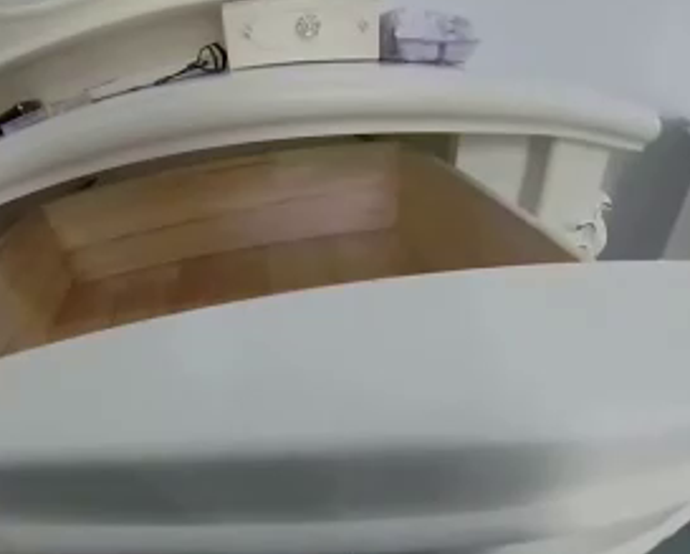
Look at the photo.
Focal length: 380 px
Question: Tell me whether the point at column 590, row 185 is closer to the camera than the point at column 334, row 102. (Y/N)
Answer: N

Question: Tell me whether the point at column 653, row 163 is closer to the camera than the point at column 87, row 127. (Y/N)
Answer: N

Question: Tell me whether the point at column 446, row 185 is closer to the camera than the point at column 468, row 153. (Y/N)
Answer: Y

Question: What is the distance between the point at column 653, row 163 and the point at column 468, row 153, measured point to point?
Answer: Approx. 826 mm

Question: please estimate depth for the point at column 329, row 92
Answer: Approx. 192 mm

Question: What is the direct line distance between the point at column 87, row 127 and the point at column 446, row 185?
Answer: Approx. 192 mm

